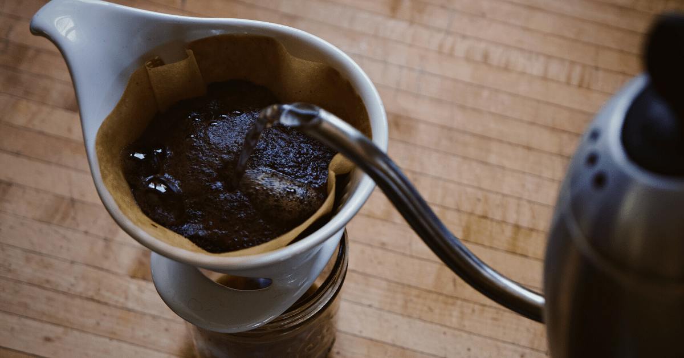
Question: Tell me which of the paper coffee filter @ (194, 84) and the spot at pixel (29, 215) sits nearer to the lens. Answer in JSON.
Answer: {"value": "paper coffee filter @ (194, 84)"}

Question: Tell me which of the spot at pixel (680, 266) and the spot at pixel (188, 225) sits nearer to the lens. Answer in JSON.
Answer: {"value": "spot at pixel (680, 266)"}

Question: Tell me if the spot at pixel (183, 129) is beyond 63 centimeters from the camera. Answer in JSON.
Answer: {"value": false}

